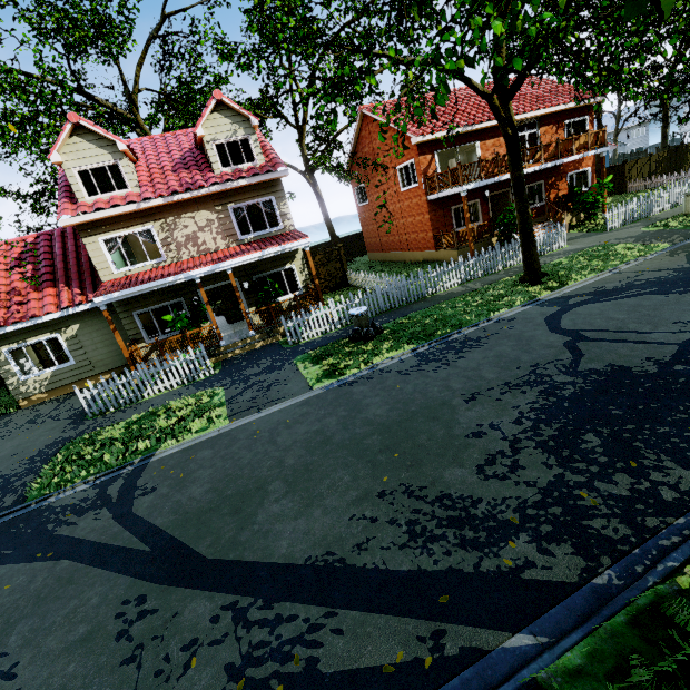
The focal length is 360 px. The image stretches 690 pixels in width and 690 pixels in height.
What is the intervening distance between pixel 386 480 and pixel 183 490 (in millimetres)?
3986

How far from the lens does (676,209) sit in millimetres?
18221

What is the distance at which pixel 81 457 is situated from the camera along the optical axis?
9.21 m

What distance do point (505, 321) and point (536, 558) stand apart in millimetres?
7776

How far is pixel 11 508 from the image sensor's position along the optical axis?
791 cm

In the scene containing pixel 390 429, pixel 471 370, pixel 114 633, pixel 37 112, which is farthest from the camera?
pixel 37 112

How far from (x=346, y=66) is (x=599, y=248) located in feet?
49.0

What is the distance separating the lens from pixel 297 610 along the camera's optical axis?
4074mm

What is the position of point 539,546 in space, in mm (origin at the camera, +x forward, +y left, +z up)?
(4020, -2193, -2279)

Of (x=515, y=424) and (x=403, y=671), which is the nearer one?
(x=403, y=671)

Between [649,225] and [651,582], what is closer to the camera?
[651,582]

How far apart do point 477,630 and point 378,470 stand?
2.64 meters

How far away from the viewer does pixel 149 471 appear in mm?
7831

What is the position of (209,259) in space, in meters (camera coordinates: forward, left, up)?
(13.96, 5.29, 3.34)

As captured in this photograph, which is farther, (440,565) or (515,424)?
(515,424)

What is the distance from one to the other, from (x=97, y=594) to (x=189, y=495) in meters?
1.84

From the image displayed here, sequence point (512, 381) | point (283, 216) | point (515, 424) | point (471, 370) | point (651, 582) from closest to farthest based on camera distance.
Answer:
point (651, 582), point (515, 424), point (512, 381), point (471, 370), point (283, 216)

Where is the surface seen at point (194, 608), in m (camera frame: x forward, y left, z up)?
(4.44, 1.87, -3.26)

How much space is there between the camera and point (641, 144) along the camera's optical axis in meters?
62.1

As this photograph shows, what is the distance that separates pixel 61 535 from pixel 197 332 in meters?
8.39

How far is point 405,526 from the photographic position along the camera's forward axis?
4733mm

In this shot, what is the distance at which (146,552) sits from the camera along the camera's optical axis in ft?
18.2

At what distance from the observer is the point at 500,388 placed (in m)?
7.20
